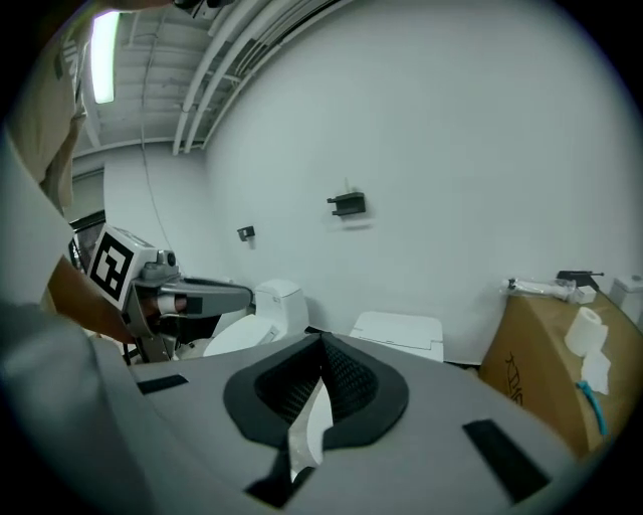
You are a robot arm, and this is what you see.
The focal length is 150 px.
[request] At what distance from the camera does the surface at (335, 125) appear?
[reply] Around 669 mm
[request] Of the two, the surface at (323, 323) and the surface at (319, 163), which one is farther back?
[reply] The surface at (323, 323)
[request] distance from camera to the surface at (395, 216)?
[reply] Around 674 mm
[request] Find the distance between the surface at (367, 153) and the surface at (335, 125).
[reply] Around 262 mm
